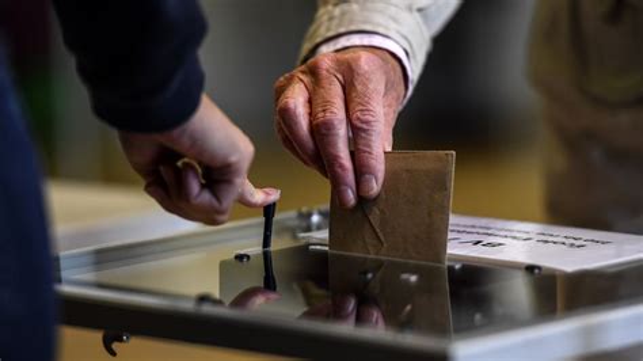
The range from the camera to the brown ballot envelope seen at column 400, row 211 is 161 centimeters.
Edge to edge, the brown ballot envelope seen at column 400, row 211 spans 9 centimeters.
